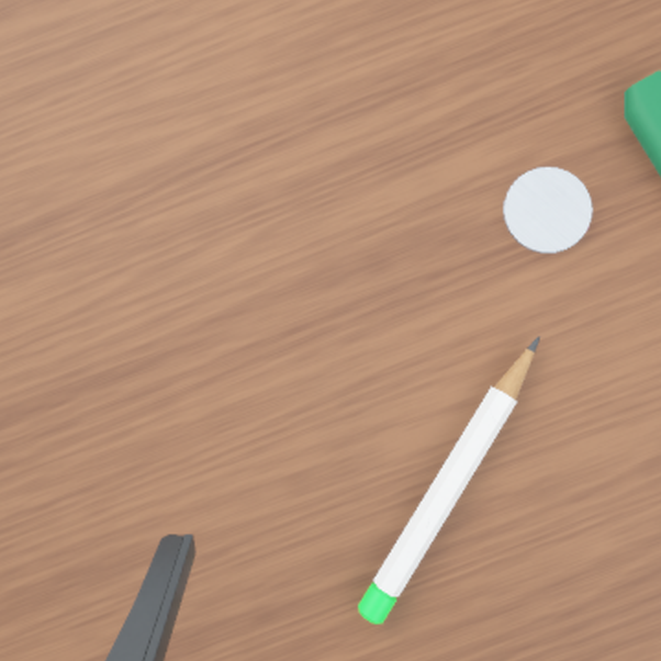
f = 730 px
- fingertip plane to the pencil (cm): 6.3
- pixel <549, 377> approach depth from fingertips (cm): 8.7
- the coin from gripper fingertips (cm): 11.8
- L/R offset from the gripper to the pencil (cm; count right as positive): 0.7
